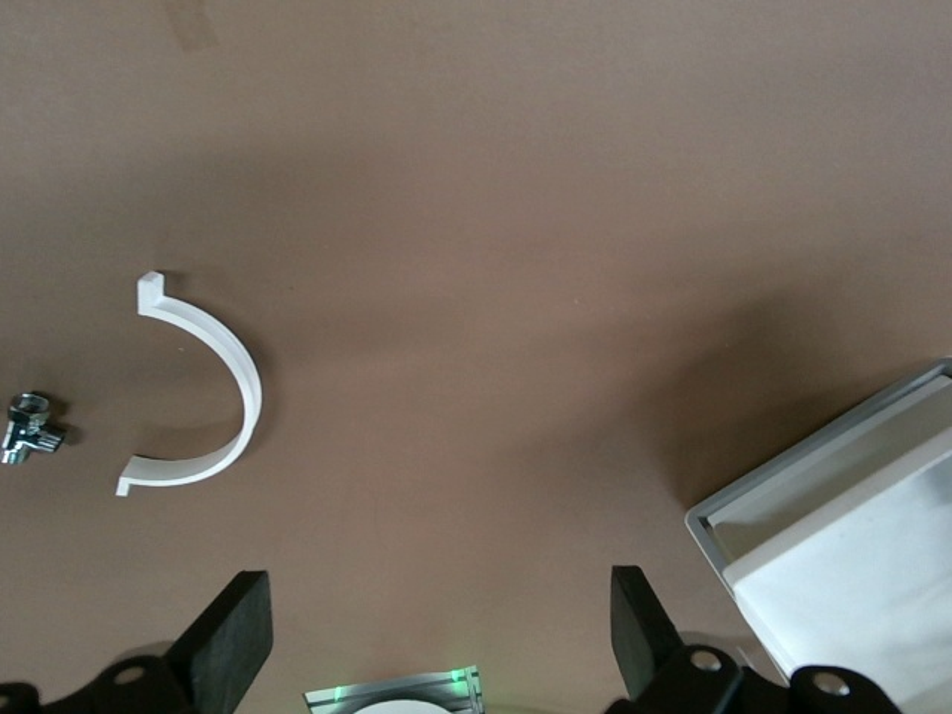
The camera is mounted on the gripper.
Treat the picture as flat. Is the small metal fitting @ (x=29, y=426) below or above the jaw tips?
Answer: In the picture, the small metal fitting @ (x=29, y=426) is above the jaw tips.
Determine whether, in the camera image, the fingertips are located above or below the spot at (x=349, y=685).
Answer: In the camera image, the fingertips are above the spot at (x=349, y=685).
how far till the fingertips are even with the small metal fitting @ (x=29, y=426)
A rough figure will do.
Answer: 27 cm from the fingertips.
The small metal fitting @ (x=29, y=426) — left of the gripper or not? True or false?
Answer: True.
